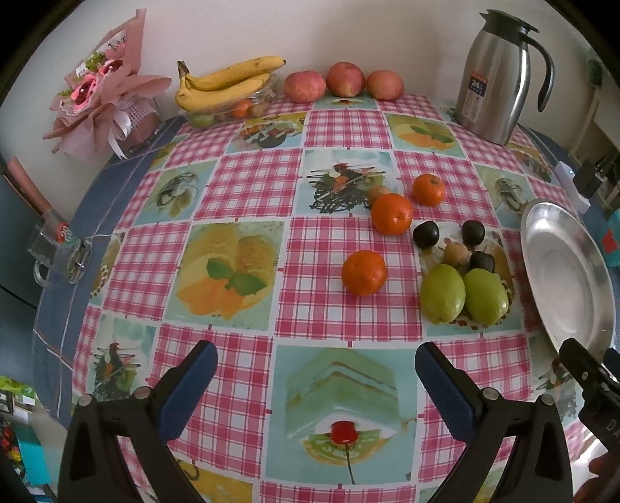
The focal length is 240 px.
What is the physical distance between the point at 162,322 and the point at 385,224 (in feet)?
0.77

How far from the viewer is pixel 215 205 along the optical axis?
0.26 meters

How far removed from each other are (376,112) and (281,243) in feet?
0.98

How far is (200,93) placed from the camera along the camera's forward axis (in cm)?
31.4

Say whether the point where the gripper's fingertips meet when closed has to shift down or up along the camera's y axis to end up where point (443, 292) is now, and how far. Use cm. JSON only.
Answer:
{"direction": "up", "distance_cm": 2.0}

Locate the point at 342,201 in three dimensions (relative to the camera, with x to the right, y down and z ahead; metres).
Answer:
(0.030, -0.076, 0.246)

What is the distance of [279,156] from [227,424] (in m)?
0.31

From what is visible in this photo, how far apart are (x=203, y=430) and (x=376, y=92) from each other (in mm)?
553

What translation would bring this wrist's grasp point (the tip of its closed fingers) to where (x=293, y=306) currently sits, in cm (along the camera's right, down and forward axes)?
(-1.7, -0.6, 6.9)

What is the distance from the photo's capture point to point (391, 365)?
0.555ft

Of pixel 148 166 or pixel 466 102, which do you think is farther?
pixel 148 166

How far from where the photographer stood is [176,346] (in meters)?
0.19

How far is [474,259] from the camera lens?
0.604 ft

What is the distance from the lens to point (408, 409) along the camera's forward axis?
15.0cm

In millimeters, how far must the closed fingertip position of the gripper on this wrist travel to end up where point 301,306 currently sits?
69

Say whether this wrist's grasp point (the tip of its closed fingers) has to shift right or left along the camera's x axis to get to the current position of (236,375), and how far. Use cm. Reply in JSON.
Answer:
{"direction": "left", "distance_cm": 6.3}

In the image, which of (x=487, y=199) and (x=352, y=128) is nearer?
(x=487, y=199)

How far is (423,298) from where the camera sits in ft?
0.56

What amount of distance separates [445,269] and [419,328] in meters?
0.05

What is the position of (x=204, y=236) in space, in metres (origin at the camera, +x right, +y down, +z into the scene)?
(-0.121, -0.040, 0.243)

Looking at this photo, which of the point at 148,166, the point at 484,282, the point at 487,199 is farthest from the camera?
the point at 148,166

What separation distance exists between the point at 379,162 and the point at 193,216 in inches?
9.43

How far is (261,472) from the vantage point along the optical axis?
0.441 feet

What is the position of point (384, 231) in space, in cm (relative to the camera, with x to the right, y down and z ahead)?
(6.4, -3.7, 20.8)

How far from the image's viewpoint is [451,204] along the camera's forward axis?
0.767ft

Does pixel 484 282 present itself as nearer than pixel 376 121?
Yes

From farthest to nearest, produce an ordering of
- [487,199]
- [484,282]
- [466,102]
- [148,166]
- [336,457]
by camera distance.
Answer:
[148,166] > [466,102] > [487,199] > [484,282] > [336,457]
